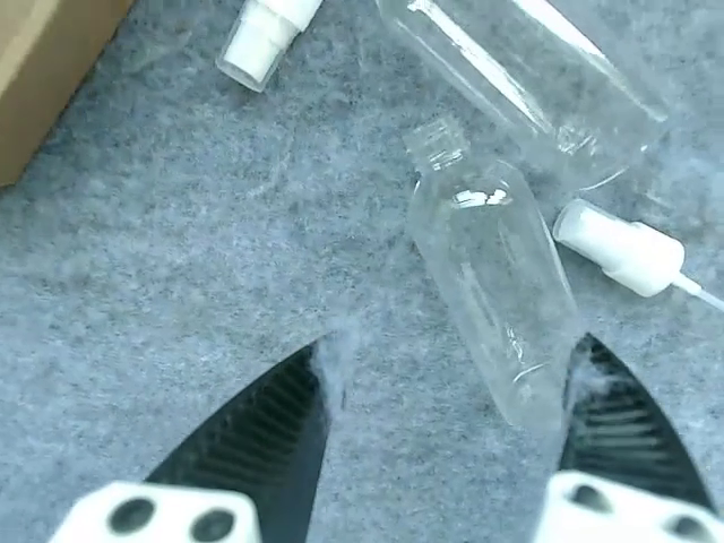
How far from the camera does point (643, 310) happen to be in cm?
20.4

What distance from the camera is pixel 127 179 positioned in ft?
0.61

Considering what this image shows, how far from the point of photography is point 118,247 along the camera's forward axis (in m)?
0.19

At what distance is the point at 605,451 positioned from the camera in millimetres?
78

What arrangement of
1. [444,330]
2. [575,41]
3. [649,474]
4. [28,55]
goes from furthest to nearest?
[444,330], [575,41], [28,55], [649,474]

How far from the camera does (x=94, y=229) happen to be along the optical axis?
0.19 metres

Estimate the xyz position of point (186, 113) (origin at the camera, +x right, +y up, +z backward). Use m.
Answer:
(-0.062, 0.055, -0.181)

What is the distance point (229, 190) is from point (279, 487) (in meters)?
0.13

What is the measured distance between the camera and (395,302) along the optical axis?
0.660ft

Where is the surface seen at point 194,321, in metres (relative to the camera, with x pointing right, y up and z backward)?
(-0.066, -0.021, -0.201)

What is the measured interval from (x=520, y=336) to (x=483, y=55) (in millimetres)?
107

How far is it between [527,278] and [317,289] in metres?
0.08

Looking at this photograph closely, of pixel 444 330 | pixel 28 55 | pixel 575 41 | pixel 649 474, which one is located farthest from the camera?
pixel 444 330

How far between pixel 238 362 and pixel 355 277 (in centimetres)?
5.9

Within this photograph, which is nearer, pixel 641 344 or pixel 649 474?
pixel 649 474

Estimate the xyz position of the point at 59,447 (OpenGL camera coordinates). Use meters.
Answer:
(-0.127, -0.075, -0.215)

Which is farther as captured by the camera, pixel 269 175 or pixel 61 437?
pixel 61 437

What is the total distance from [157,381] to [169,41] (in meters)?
0.13

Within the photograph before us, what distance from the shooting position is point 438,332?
0.20 m

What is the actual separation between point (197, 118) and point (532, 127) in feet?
0.39

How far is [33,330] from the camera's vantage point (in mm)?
201

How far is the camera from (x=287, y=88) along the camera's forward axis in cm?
18.0

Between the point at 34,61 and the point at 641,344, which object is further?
the point at 641,344
